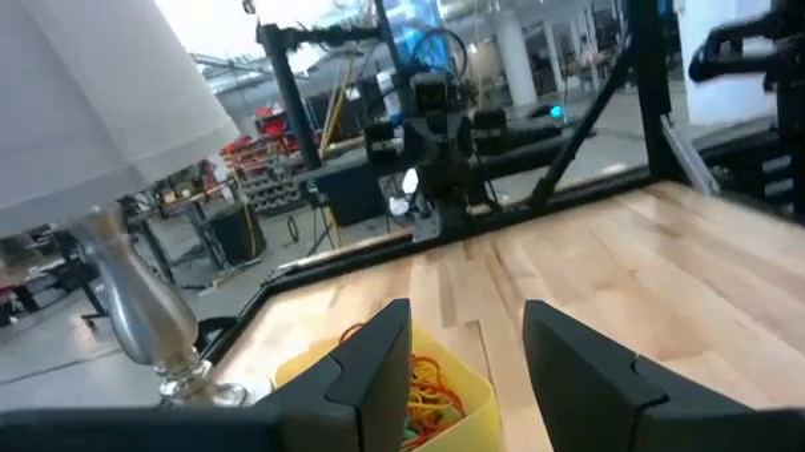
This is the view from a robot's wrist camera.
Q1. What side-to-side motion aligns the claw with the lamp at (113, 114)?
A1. Left by 206 millimetres.

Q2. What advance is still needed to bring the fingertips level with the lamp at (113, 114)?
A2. Approximately 178 millimetres.

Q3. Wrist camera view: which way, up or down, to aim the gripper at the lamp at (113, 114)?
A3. Up.

